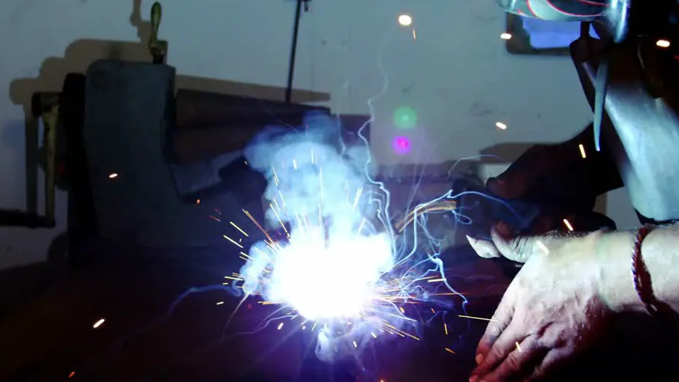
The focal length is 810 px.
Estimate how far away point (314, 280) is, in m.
0.968
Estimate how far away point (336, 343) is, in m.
0.803
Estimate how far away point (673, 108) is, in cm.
85.9
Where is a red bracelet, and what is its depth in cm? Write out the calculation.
Pixel: (643, 275)
Edges: (637, 230), (651, 314)
Apparent span = √((651 - 637)² + (314 - 230)²) = 85 px
Actual span ≈ 7.5 cm
Distance = focal length · actual span / apparent span = 810 · 7.5 / 85 = 71.5 cm
